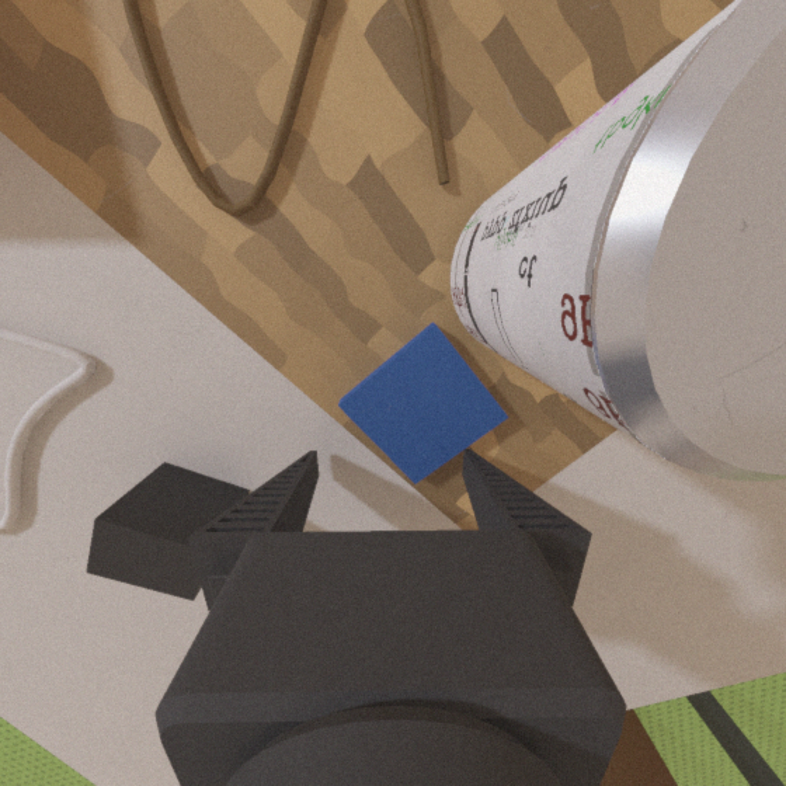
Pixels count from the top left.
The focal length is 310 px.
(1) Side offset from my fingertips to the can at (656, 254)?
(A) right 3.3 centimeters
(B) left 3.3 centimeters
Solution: (A)
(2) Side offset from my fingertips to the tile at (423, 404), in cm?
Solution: right 1.6 centimeters
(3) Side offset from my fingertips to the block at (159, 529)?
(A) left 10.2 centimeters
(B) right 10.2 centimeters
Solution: (A)
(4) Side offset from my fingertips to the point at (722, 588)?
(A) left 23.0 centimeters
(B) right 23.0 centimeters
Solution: (B)
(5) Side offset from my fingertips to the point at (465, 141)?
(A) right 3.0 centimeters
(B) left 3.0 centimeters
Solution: (A)
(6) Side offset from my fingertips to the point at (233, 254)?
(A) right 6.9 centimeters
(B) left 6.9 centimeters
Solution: (B)
